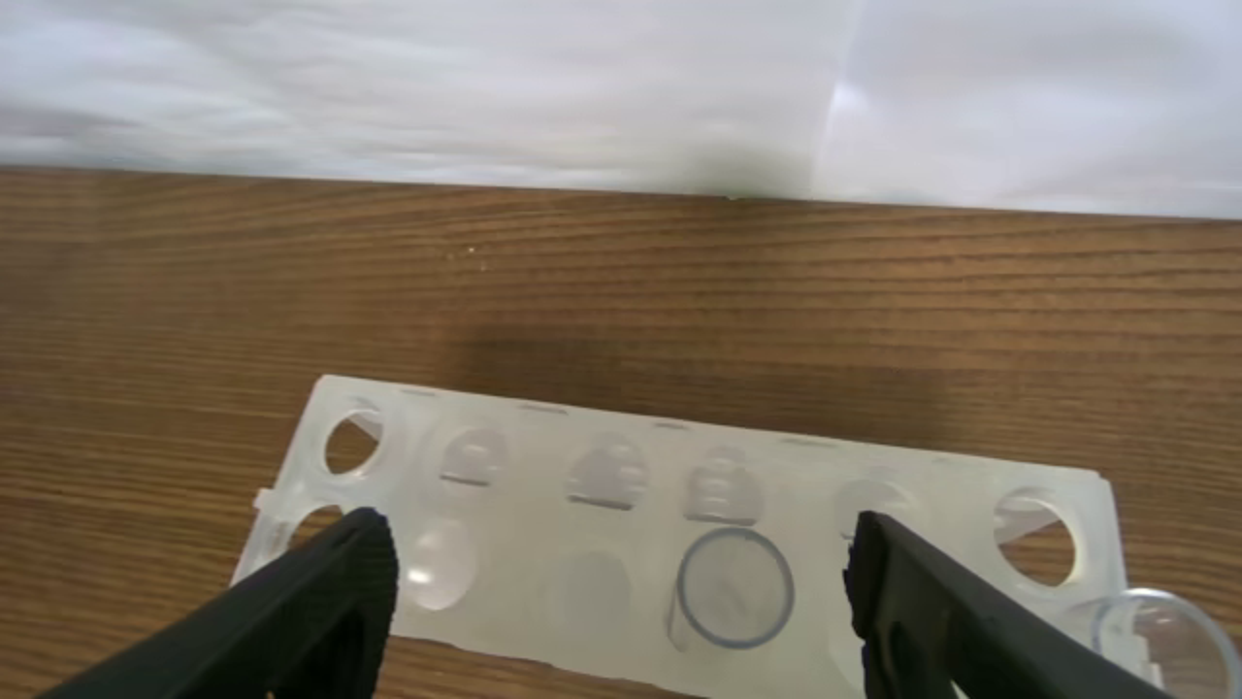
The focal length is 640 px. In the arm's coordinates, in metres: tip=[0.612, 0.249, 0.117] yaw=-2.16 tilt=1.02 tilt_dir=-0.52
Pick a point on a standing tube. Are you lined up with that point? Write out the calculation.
Standing tube: pixel (732, 587)
Going straight down, the gripper lands at: (640, 593)
Error right in the image ≈ 0.020 m
Error up in the image ≈ 0.001 m
Image right, in the arm's axes = (cos(yaw), sin(yaw)) = (cos(-2.16), sin(-2.16)) = (-0.556, -0.831)
Image up, in the arm's axes = (-sin(yaw), cos(yaw)) = (0.831, -0.556)
Move = error right × image right + error up × image up = 0.020 × (-0.556, -0.831) + 0.001 × (0.831, -0.556) = (-0.010, -0.017) m
New position = tip + move = (0.612, 0.249) + (-0.010, -0.017) = (0.602, 0.232) m
Length of the move = √((-0.010)² + (-0.017)²) = 0.01972 m
Lined up (within 0.02 m)? 0.01972 < 0.02, so yes
